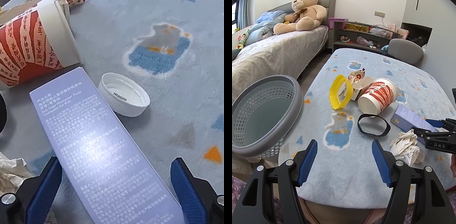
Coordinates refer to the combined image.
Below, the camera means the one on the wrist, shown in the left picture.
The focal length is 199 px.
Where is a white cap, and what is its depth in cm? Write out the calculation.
Position in the image: (124, 93)
Edges: (100, 78), (144, 112)
Span in the image = √((144 - 100)² + (112 - 78)²) = 56 px
Real span ≈ 4.1 cm
Distance = focal length × real span / span in the image = 199 × 4.1 / 56 = 14.6 cm
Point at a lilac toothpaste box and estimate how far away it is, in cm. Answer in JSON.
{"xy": [106, 168], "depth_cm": 10.5}
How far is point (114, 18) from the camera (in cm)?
22.0
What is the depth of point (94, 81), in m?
0.174
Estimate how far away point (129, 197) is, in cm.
9.6
